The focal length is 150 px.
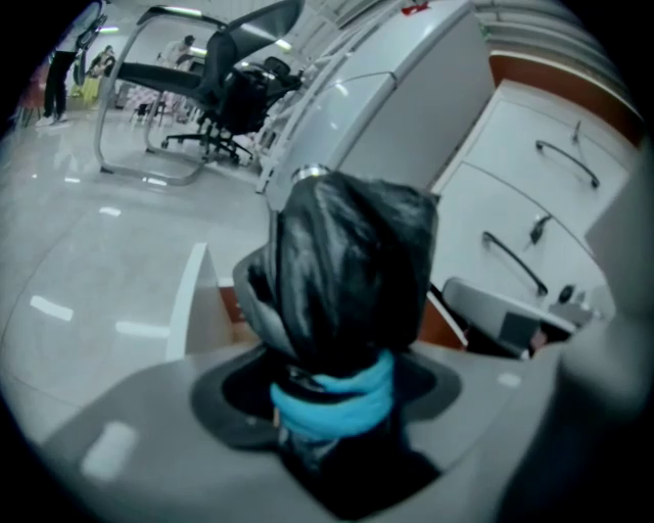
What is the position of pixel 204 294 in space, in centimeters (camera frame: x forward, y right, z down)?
(11.3, -10.8, 3.0)

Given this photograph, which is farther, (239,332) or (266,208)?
(266,208)

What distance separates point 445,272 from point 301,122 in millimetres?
884

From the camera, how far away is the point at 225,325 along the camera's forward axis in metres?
0.170

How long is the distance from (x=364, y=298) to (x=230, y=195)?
2.729 ft

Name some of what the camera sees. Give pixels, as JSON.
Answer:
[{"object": "blue strap", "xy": [332, 417]}]

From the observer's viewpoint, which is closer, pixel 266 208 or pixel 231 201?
pixel 231 201

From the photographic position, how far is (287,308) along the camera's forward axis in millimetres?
60

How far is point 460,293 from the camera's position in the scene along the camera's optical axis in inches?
3.75

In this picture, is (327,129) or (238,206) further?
(238,206)

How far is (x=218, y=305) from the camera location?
0.490 feet

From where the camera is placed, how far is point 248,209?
63.4 centimetres

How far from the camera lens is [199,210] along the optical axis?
430 mm

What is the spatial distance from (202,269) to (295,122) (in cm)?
92.2

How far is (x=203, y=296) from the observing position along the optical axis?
0.110 metres

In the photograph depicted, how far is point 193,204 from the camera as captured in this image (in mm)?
432

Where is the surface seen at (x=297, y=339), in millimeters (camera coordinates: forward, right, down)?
(61, -13, 34)

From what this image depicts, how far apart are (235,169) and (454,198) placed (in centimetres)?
142.3
